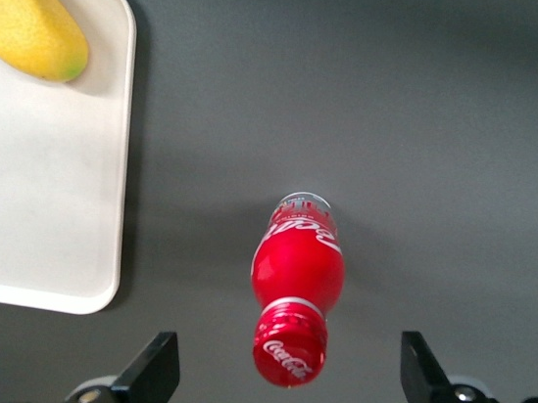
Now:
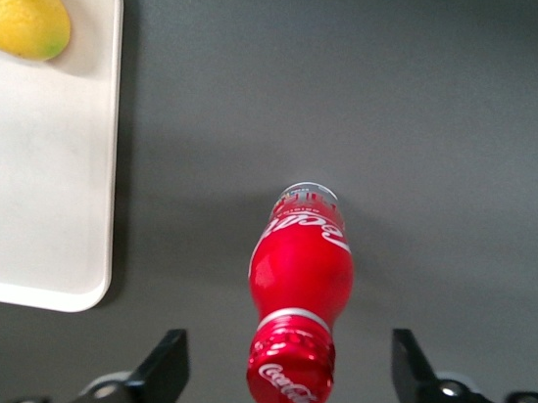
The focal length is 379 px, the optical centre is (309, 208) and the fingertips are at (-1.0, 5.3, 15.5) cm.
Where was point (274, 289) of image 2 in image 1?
[275, 282]
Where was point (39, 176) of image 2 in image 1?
[54, 187]
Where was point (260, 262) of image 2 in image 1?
[261, 261]
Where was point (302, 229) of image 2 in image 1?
[298, 232]
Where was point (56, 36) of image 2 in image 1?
[76, 61]
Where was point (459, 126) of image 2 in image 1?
[441, 140]
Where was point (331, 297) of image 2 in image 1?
[324, 290]
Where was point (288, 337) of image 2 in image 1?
[287, 319]
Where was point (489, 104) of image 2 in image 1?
[468, 120]
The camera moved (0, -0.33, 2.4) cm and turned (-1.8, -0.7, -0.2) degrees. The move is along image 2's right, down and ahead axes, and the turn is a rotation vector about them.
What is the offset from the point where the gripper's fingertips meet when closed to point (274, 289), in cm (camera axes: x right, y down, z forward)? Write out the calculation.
Match in image 1: (275, 282)
Lens distortion: small
Corrected for the turn = (275, 282) rotated by (1.8, 0.7, 0.2) degrees = (280, 270)
Shift in y = 270 − 289 = -19 px
Pixels from centre = 270 − 208 = 62 px
Depth = (focal length × move down − pixels from centre × move ahead) / shift = (379 × (-0.33) − 62 × 2.4) / (-19) = (-125.07 − 148.8) / (-19) = -273.87 / (-19) = 14.4 cm
Right of the camera = (x − centre x) × depth / focal length = (274 − 309) × 14.4 / 379 = -1.3 cm
Down from the camera = (y − centre y) × depth / focal length = (289 − 208) × 14.4 / 379 = 3.1 cm
From the fingertips = (right, down, depth) − fingertips = (-1.3, 3.1, 14.4) − (-1.0, 5.3, 15.5) = (-0.3, -2.2, -1.1) cm
Would closing now pinch that exact spot? no
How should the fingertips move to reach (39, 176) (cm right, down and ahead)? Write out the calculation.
Match in image 1: (54, 187)
Lens distortion: small
Corrected for the turn = (54, 187) rotated by (1.8, 0.7, 0.2) degrees = (60, 174)
Shift in x = 60 − 39 = 21 px
Pixels from centre = 60 − 309 = -249 px
Depth = (focal length × move right − pixels from centre × move ahead) / shift = (379 × 0 − (-249) × 2.4) / 21 = (0 − (-597.6)) / 21 = 597.6 / 21 = 28.5 cm
Right of the camera ≈ -20.6 cm
Down from the camera ≈ -2.5 cm
From the fingertips = (right, down, depth) − fingertips = (-20.6, -2.5, 28.5) − (-1.0, 5.3, 15.5) = (-19.6, -7.8, 13.0) cm
Would closing now pinch that exact spot? no
